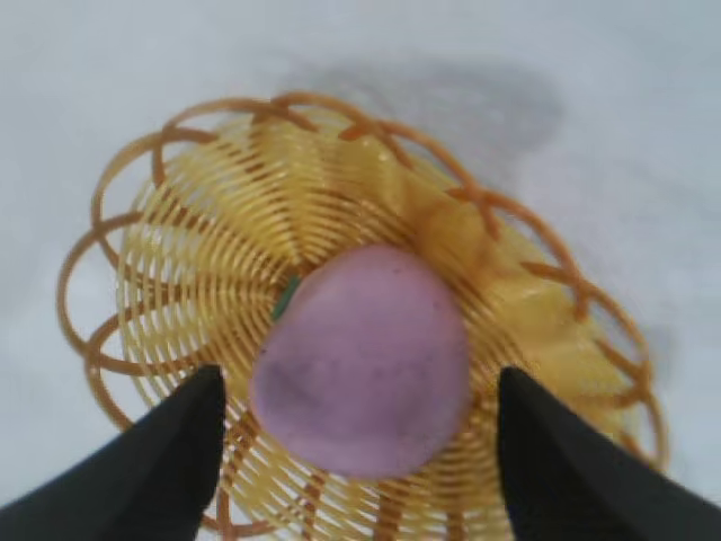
<question>The spot at [704, 201] is how far from the camera?</question>
<answer>0.199 metres</answer>
<question>Camera distance of the spot at [501, 18]?</question>
<answer>0.196 metres</answer>
<question>How far off is the spot at [702, 287] from the spot at [566, 47]?</question>
<answer>0.096 metres</answer>
<question>Can you tell if the spot at [393, 76] is more than 0.5 metres away from the camera? Answer yes or no.</question>
<answer>no</answer>
<question>Next, the distance between the spot at [393, 76] and the spot at [659, 324].</question>
<answer>0.130 metres</answer>
